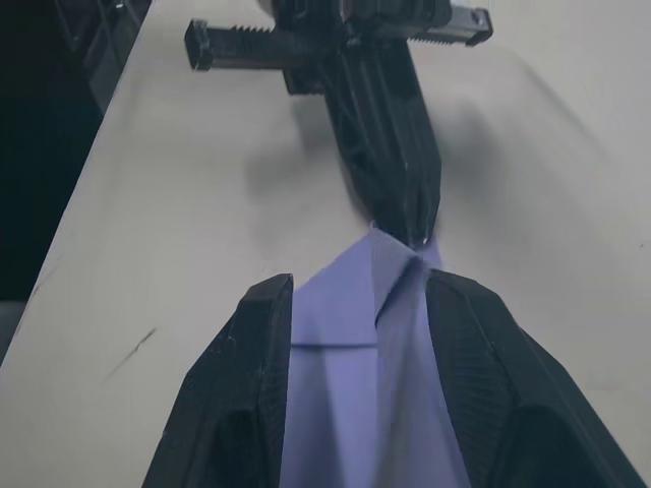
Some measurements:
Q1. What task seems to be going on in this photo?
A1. Robot grippers seem to be handling or folding a piece of cloth.

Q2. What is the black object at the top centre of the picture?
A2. It looks like another robot gripper.

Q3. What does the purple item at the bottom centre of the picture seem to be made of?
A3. It seems to be made of fabric.

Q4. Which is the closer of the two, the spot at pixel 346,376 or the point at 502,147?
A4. The spot at pixel 346,376

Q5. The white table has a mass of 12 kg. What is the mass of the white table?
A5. The white table has a mass of 12 kg.

